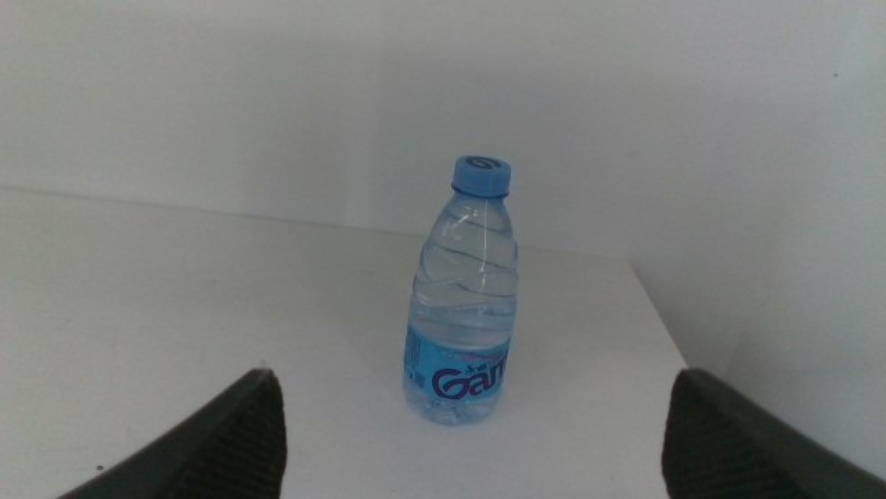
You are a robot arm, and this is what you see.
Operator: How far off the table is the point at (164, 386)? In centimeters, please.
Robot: 0.0 centimeters
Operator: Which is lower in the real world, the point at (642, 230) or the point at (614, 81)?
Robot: The point at (642, 230)
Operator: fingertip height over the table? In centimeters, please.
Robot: 18.4 centimeters
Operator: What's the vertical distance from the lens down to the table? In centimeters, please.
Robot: 26.2 centimeters
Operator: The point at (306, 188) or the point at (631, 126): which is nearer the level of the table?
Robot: The point at (306, 188)
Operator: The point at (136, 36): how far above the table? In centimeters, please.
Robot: 16.6 centimeters
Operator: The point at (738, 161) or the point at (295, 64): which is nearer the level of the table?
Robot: The point at (738, 161)
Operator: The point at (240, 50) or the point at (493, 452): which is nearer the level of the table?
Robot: The point at (493, 452)
